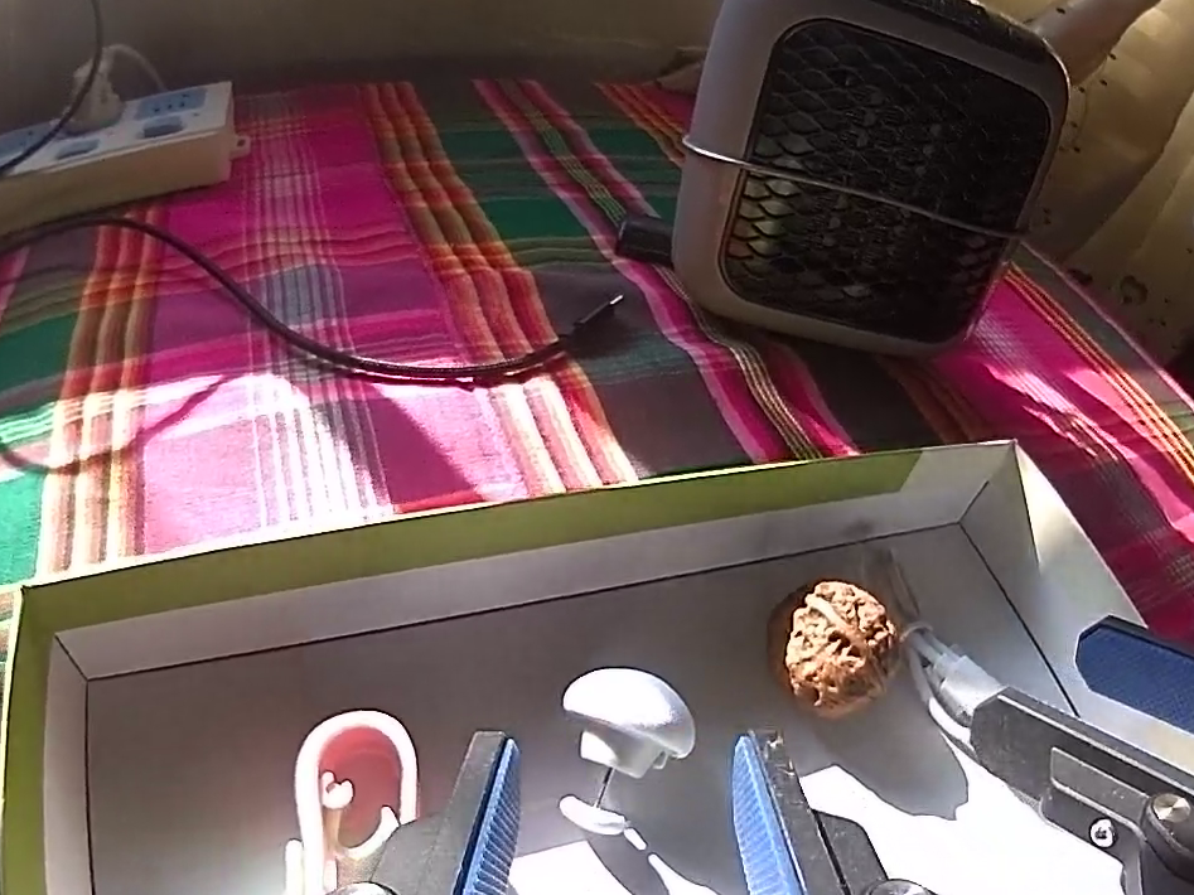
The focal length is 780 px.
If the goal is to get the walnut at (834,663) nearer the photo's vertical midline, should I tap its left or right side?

right

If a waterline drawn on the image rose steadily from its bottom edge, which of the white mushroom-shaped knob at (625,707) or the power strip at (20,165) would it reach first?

the white mushroom-shaped knob

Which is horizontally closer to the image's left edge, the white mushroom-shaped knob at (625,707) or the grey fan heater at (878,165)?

the white mushroom-shaped knob

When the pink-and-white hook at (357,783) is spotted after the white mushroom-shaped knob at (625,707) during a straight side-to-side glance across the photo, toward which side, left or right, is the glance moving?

left

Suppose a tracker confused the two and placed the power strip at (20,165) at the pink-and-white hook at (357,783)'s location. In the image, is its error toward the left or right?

right

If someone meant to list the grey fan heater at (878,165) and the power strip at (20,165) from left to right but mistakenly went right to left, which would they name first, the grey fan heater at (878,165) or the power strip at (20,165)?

the grey fan heater

